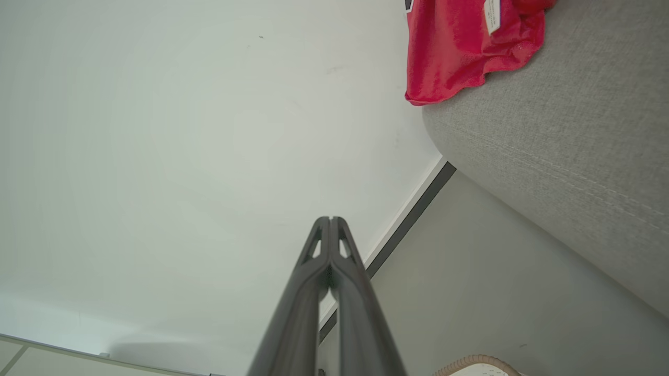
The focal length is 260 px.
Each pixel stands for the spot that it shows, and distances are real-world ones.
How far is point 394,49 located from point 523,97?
0.431 m

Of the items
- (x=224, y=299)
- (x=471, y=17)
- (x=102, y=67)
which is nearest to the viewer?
(x=471, y=17)

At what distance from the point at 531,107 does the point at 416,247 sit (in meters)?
0.598

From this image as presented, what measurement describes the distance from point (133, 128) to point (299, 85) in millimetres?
391

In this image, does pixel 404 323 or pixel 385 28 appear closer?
pixel 385 28

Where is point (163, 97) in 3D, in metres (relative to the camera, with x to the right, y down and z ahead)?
(-0.371, -0.241, 0.546)

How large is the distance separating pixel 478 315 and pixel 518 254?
14.6 centimetres

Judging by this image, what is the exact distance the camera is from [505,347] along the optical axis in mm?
446

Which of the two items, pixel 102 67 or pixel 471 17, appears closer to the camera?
pixel 471 17

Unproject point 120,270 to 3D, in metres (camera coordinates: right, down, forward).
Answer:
(-0.645, 0.187, 0.754)

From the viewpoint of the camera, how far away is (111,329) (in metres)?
0.869

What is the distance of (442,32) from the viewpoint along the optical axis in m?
0.251

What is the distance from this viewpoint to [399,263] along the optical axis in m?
0.804

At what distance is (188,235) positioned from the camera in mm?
723

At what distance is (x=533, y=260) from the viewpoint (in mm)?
459

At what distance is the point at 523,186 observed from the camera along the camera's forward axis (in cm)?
22.6

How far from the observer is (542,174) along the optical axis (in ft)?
0.652
